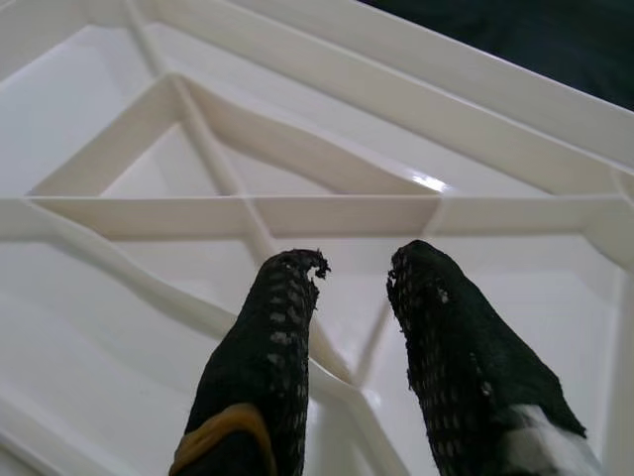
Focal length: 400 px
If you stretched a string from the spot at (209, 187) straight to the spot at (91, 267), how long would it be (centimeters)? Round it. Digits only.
6

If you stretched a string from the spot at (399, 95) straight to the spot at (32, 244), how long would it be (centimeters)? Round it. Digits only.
20

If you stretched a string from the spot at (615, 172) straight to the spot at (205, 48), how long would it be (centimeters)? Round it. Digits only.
24

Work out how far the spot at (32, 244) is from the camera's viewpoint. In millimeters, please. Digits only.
168

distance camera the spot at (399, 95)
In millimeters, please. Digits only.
227

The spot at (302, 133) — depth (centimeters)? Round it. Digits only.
20

